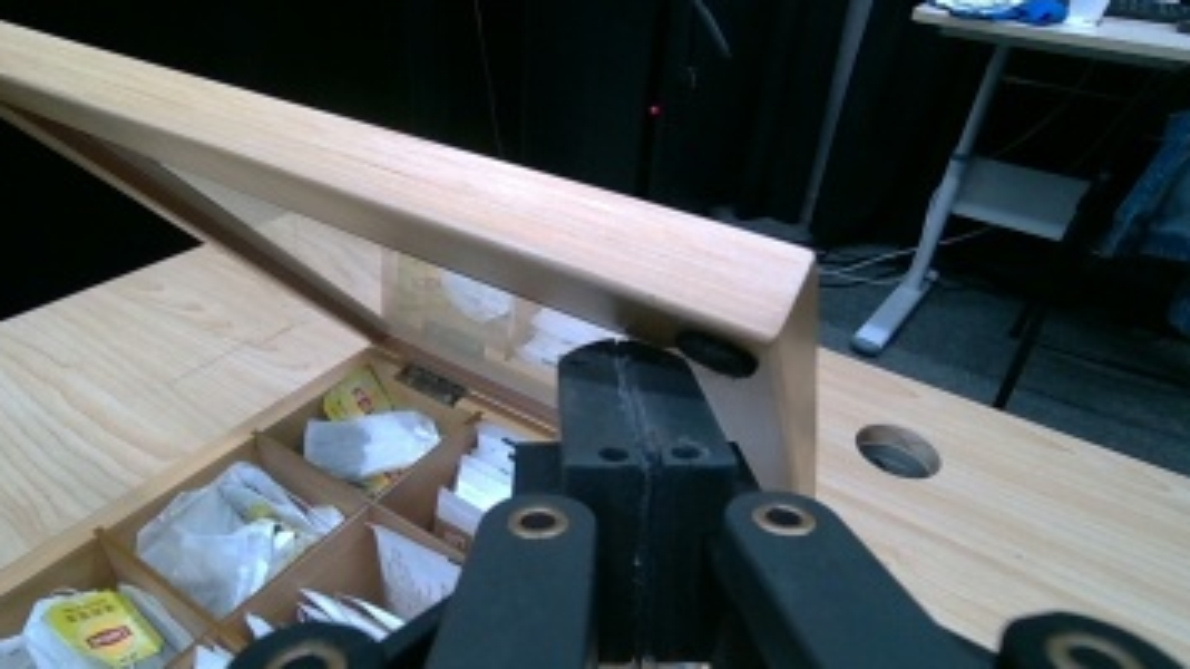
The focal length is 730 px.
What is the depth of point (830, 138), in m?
2.228
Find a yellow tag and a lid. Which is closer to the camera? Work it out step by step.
Yellow tag: at (98, 623), depth ≈ 24.7 cm
Lid: at (706, 275), depth ≈ 8.4 cm
Compare the depths: 8.4 < 24.7
Closer: lid
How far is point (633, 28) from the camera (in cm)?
158.3
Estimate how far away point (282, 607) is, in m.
0.254
